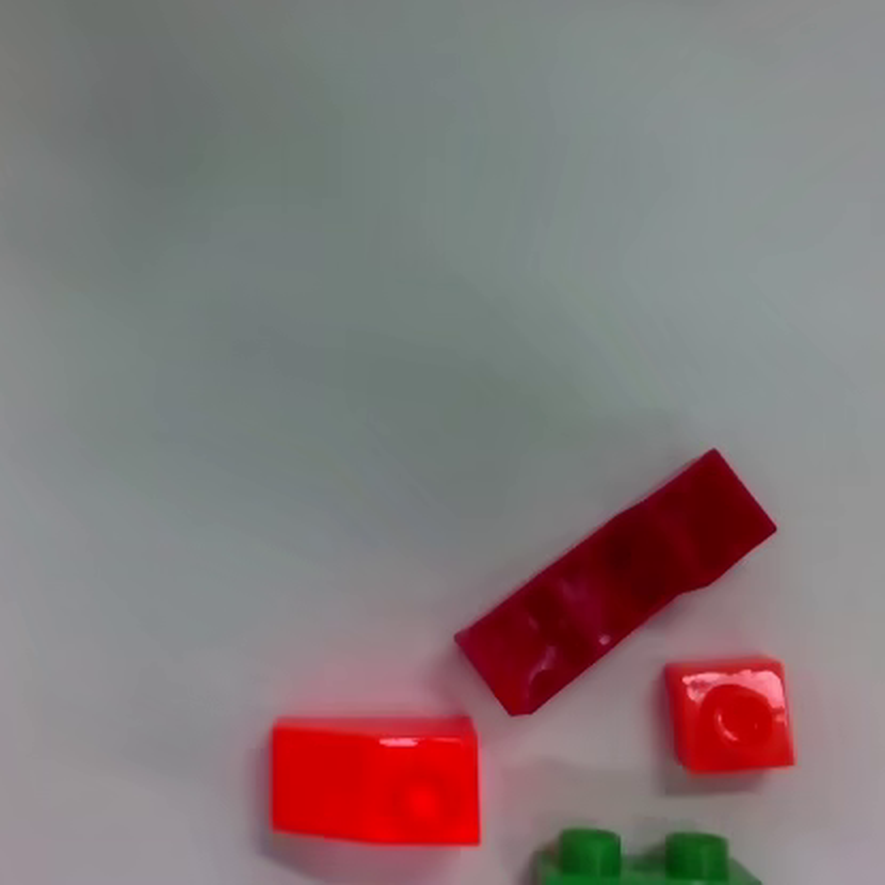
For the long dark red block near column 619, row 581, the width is 0.015m.
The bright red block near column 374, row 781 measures 0.019m across.
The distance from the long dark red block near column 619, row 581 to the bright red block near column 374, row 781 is 0.048m.
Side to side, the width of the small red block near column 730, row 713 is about 0.017m.
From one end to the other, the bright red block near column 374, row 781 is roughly 0.033m.
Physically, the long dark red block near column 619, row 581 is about 0.050m in length.
